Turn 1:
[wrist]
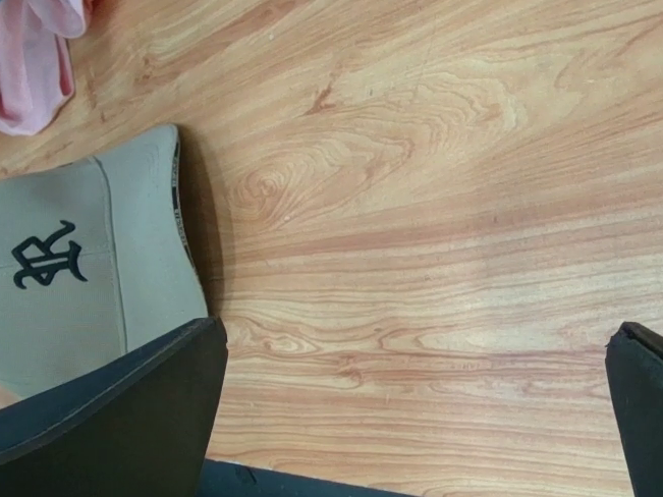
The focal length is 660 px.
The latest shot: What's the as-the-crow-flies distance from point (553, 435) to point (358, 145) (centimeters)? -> 16.9 cm
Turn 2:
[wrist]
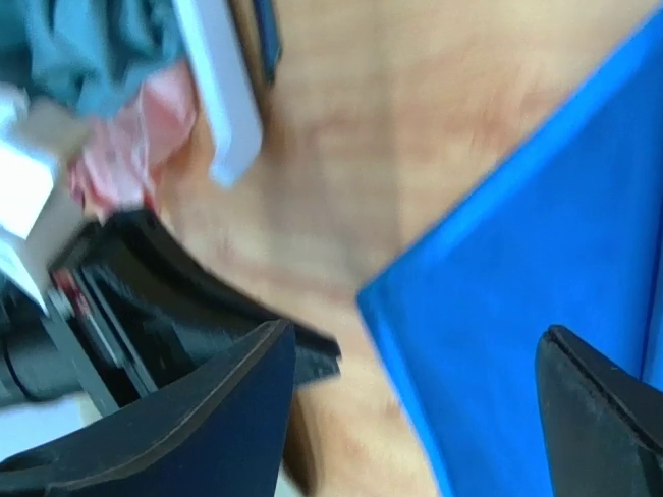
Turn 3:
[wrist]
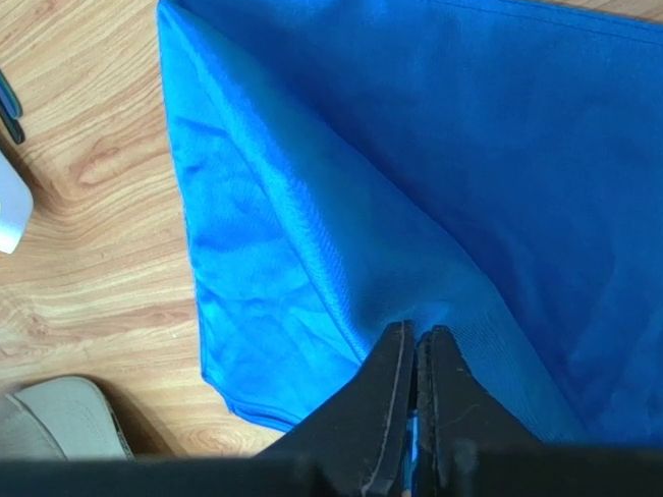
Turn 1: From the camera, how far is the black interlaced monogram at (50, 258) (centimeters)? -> 45.8 cm
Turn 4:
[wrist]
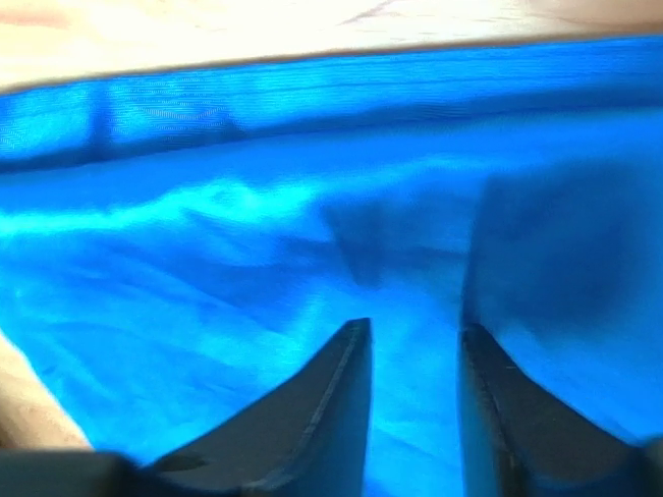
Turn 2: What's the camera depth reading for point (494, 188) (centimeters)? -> 26.3 cm
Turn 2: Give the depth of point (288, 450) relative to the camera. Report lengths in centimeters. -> 51.3 cm
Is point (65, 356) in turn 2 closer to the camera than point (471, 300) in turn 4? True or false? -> false
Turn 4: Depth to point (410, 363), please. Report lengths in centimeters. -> 16.7 cm
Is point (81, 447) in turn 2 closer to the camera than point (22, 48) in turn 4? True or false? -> true
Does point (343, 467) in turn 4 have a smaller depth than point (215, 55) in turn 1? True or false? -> true
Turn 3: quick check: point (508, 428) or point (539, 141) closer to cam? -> point (508, 428)
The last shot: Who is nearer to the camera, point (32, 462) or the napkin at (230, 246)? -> point (32, 462)
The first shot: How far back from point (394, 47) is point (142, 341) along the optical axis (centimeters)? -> 15.3 cm
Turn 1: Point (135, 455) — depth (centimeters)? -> 11.0 cm
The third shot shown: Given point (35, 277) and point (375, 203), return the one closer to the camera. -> point (375, 203)
